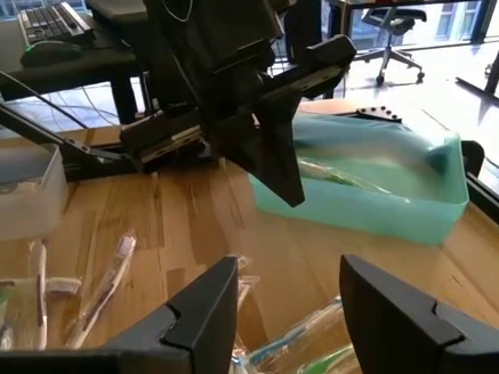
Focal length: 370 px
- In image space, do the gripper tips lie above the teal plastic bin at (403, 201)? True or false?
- False.
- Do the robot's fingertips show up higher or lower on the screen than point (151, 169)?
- Lower.
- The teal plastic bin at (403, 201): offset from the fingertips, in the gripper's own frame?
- Right: 144 millimetres; down: 83 millimetres; forward: 282 millimetres.
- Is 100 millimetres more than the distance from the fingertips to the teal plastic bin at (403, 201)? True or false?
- False.
